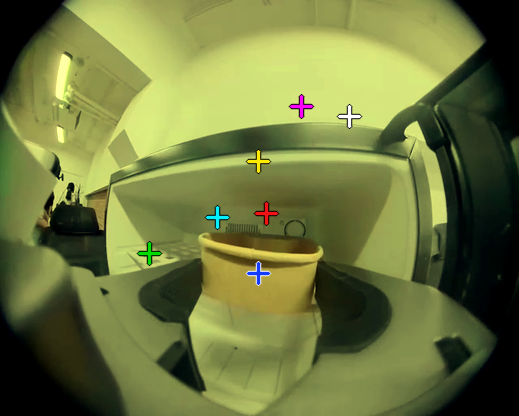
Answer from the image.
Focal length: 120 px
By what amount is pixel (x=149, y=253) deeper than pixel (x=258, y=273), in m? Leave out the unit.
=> 0.104
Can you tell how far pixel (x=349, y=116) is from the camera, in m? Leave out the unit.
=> 0.314
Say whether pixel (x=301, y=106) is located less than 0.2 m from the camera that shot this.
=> no
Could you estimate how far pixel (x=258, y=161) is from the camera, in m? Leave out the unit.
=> 0.076
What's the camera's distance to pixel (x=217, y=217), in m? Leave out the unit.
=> 0.293
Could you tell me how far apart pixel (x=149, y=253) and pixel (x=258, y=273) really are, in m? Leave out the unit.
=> 0.230
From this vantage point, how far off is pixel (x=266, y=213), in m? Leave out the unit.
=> 0.267
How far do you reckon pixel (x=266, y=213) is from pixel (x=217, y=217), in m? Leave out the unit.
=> 0.124
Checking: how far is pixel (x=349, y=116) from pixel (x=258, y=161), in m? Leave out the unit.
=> 0.486
